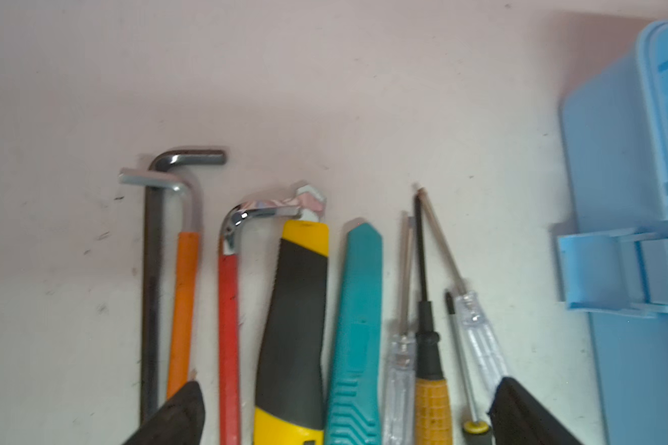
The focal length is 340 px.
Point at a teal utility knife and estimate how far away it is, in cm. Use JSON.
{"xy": [356, 332], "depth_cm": 20.0}
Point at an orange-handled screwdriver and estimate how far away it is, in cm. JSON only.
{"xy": [432, 425], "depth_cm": 19.2}
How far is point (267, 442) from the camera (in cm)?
18.0
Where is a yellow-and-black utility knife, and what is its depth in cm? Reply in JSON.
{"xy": [291, 332], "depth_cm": 19.2}
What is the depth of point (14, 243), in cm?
19.2
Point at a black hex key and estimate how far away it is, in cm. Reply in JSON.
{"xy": [152, 279], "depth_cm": 19.5}
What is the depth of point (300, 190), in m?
0.216
